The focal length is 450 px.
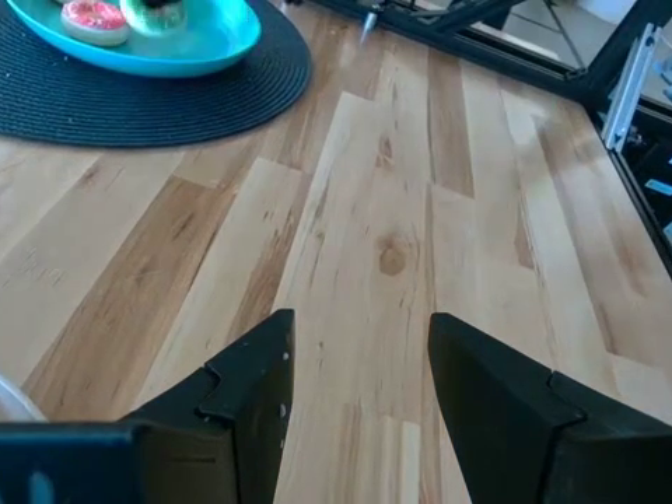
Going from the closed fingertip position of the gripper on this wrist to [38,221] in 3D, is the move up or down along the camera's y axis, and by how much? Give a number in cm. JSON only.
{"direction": "up", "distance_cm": 3.6}

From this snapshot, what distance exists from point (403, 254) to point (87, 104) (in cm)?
24.3

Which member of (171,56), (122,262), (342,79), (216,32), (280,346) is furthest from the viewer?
(342,79)

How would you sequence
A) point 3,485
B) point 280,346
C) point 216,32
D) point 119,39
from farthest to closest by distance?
point 216,32 > point 119,39 > point 280,346 > point 3,485

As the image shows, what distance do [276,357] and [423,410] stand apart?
17.7cm

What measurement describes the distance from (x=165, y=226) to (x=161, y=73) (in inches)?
5.66

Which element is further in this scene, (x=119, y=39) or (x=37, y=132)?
(x=119, y=39)

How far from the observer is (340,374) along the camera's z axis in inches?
9.24

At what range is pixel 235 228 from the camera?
280mm

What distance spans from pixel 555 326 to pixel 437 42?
442 millimetres

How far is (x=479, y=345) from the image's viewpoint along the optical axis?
0.285ft

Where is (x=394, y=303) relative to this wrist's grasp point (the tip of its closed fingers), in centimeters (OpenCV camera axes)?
(2.7, 1.1, 16.9)

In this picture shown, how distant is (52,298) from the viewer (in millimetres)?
215

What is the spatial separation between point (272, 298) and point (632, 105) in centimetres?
53.7

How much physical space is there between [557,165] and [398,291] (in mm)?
292

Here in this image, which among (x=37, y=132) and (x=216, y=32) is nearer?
(x=37, y=132)

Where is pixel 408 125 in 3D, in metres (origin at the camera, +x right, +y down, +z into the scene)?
(0.069, -0.121, 0.436)

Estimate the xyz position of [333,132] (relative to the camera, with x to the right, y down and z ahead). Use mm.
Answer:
(-2, -102, 387)

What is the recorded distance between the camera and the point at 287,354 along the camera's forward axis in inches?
3.43

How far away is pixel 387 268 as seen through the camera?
297 millimetres

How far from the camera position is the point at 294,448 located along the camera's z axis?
0.664 ft

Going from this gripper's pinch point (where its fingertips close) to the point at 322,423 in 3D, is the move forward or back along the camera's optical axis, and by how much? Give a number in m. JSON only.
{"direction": "forward", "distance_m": 0.104}

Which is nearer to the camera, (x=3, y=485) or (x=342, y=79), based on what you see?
(x=3, y=485)

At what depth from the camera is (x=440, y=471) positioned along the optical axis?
215 millimetres

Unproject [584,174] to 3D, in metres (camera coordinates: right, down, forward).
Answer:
(0.262, -0.082, 0.479)

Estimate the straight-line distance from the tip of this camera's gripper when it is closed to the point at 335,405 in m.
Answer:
0.126

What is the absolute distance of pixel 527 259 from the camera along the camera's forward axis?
0.348 metres
